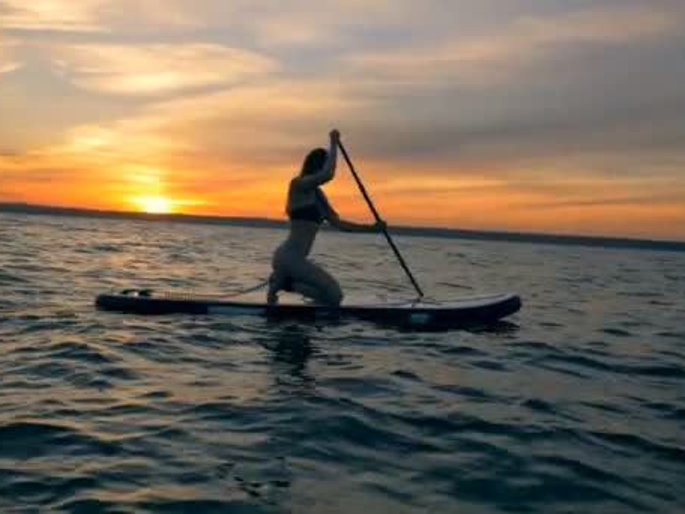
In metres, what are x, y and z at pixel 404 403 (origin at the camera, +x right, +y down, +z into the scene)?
(0.61, 1.44, 6.48)

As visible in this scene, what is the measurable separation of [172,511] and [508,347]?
7.14 m

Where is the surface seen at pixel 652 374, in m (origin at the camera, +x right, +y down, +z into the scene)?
(4.14, 1.57, 8.71)

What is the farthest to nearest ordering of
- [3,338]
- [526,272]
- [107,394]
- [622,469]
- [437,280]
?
[526,272]
[437,280]
[3,338]
[107,394]
[622,469]

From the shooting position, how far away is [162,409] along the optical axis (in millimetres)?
5996

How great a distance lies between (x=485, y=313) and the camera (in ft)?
37.9

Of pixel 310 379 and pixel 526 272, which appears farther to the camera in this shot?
pixel 526 272

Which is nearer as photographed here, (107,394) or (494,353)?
(107,394)

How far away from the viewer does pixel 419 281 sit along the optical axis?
25.3 meters

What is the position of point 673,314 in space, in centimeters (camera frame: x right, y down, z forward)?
(862, 151, 1698)

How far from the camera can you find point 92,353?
8.14 metres

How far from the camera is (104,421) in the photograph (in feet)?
18.2

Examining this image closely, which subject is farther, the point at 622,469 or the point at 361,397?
the point at 361,397

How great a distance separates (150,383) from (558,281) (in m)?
25.6

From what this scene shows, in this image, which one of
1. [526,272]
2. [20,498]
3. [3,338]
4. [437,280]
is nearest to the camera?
[20,498]

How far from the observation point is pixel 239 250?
47980mm

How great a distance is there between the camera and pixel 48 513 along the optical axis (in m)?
3.84

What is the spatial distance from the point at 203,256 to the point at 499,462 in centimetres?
3337

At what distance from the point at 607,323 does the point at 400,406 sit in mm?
9452

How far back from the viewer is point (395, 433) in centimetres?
553

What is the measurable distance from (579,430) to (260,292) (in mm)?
8272

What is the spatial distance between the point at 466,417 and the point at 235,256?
33093mm

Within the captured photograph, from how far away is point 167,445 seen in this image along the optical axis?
16.4 ft
